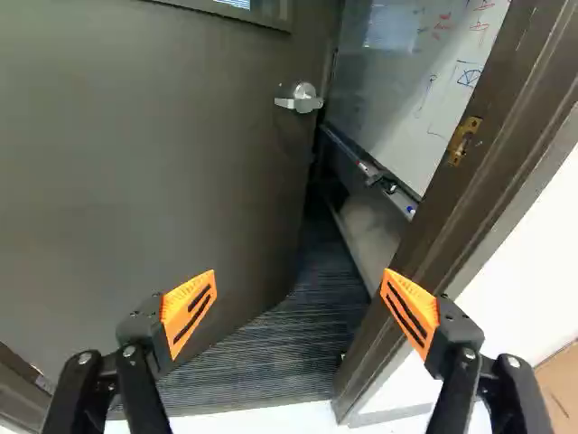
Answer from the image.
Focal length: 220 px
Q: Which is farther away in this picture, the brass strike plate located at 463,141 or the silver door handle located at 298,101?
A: silver door handle
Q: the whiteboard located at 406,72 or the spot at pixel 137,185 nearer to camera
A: spot at pixel 137,185
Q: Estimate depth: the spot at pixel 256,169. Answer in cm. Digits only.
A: 67.4
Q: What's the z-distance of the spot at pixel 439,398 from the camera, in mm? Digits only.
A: 86
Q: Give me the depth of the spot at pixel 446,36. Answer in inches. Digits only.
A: 27.8
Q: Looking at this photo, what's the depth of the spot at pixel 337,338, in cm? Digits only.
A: 109.0
